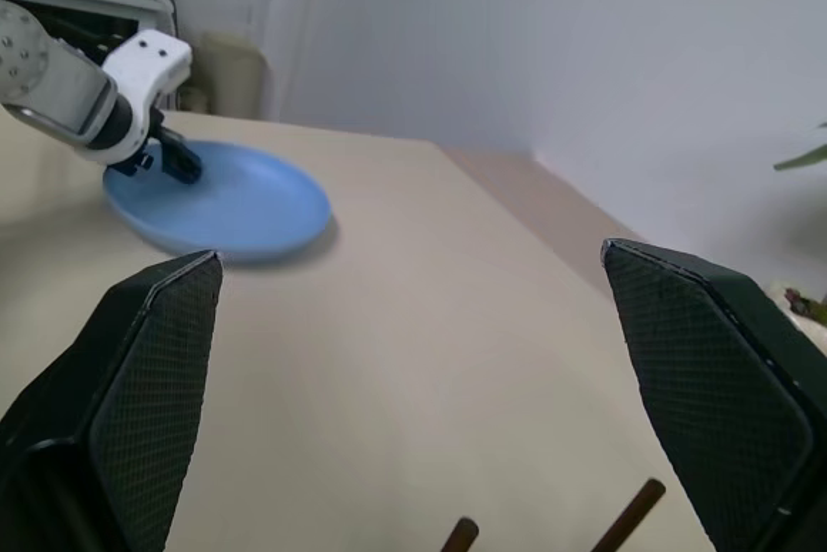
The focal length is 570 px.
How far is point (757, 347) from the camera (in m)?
0.064
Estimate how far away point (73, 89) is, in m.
0.363
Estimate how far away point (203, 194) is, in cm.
50.5
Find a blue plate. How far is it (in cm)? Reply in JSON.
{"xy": [245, 187], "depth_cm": 53.9}
